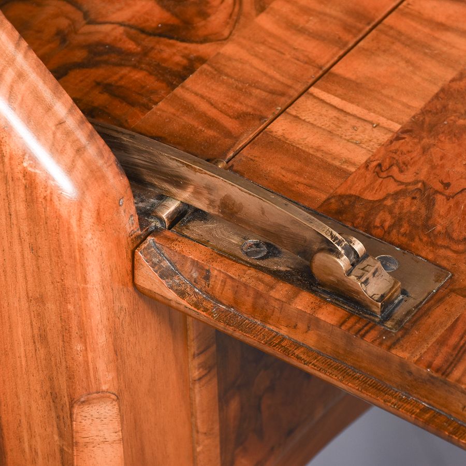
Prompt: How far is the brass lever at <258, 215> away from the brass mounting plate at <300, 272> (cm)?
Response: Looks like 2.3 cm.

